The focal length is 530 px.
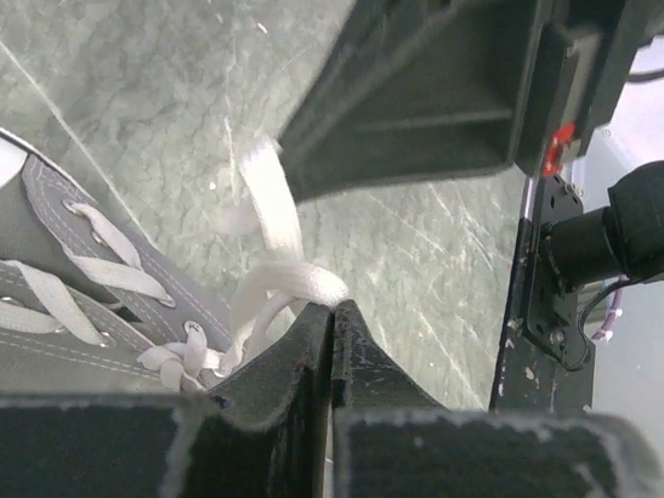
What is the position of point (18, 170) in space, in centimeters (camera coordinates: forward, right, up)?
(19.5, -11.4, 2.9)

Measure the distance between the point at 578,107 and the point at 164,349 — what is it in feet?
0.510

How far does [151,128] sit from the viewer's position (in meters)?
0.282

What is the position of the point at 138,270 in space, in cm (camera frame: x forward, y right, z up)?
(19.6, -7.1, -0.8)

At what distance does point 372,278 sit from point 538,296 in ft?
0.594

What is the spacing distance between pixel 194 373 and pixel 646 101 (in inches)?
26.46

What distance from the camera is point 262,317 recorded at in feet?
0.494

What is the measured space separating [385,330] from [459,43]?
8.94 inches

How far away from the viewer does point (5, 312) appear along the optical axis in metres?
0.179

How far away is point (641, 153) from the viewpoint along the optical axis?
699 millimetres

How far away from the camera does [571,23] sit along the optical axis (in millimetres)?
131

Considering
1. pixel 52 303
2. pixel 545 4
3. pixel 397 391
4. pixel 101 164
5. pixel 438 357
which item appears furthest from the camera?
pixel 438 357

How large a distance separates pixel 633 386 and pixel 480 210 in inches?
10.19

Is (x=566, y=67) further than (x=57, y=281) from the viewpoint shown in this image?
No

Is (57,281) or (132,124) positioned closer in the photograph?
(57,281)

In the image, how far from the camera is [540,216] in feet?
1.601

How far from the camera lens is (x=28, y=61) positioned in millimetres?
253

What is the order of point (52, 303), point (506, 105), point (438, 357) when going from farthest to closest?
point (438, 357), point (52, 303), point (506, 105)

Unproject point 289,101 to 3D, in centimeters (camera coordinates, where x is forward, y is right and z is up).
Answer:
(34.8, -2.8, 9.7)

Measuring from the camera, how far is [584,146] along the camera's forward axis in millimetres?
159

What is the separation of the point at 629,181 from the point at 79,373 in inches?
15.95

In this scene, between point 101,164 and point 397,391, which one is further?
point 101,164

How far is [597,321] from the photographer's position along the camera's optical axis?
50.9 cm
